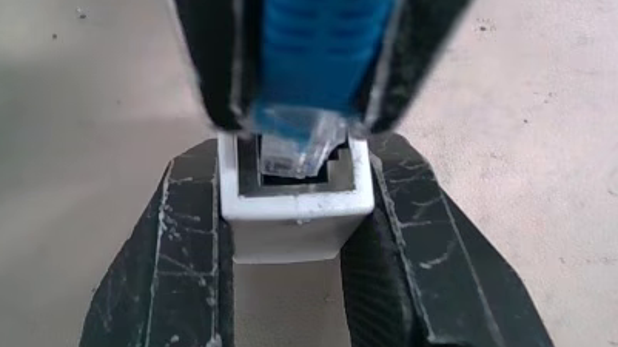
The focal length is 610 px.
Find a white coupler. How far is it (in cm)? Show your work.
Location: (296, 201)
Endpoints: (219, 198), (373, 198)
Size in pixels = 373 - 219 = 154 px
True size ≈ 1.9 cm
Distance from the camera = focal length × true size / size in pixels = 610 × 1.9 / 154 = 7.5 cm
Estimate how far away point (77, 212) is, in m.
0.101
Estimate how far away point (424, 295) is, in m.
0.061
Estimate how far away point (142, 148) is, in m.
0.103
